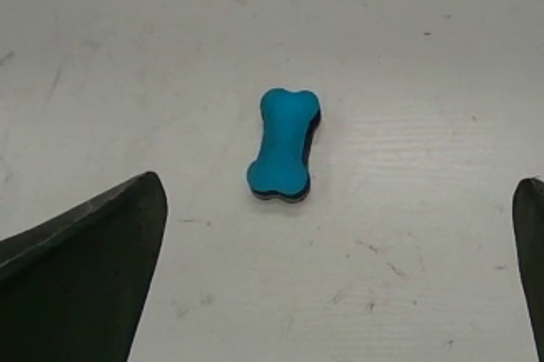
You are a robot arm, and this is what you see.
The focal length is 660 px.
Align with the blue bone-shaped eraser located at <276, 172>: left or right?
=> Left
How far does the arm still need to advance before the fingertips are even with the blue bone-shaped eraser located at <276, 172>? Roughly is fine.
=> 15 centimetres
